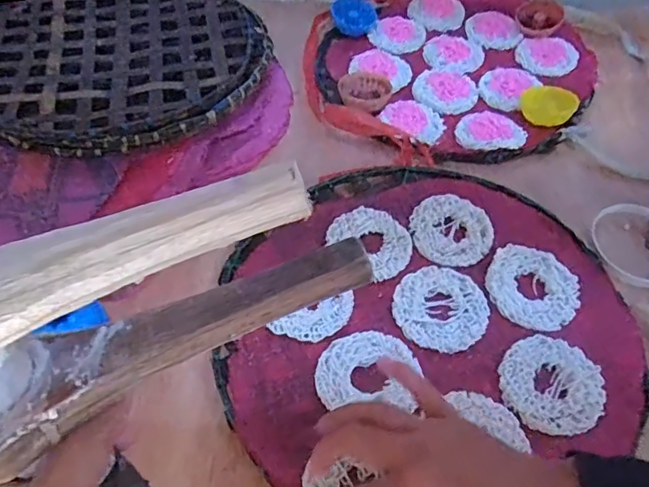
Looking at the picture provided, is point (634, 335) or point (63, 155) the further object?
point (63, 155)

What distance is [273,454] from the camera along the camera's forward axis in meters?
0.38

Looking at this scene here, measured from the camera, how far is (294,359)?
1.404 feet

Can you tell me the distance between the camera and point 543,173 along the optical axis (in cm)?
57.5

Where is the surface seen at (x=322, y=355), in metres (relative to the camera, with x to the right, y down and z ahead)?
(-0.001, 0.089, 0.424)

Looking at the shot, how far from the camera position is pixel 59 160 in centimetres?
53.0

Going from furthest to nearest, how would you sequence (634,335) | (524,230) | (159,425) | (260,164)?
(260,164) > (524,230) > (634,335) > (159,425)

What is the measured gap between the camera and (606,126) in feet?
2.04

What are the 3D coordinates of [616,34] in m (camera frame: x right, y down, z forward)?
(0.415, -0.297, 0.752)

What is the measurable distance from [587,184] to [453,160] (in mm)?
147

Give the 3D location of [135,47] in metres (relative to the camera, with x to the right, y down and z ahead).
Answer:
(-0.223, -0.230, 0.631)

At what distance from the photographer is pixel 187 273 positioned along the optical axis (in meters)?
0.48

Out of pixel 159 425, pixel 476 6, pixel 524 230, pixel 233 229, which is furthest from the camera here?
pixel 476 6

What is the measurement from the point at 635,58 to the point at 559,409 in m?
0.55

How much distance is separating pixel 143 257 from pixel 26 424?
78mm

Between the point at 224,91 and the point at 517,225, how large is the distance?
331 millimetres

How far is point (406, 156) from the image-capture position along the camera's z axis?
22.55 inches

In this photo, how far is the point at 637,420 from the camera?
0.40 m

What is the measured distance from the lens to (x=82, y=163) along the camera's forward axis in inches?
20.75

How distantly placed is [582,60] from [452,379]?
1.607 ft

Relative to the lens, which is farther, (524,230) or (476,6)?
(476,6)

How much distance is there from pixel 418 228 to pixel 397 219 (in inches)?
0.90

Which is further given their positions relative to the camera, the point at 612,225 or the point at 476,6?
the point at 476,6
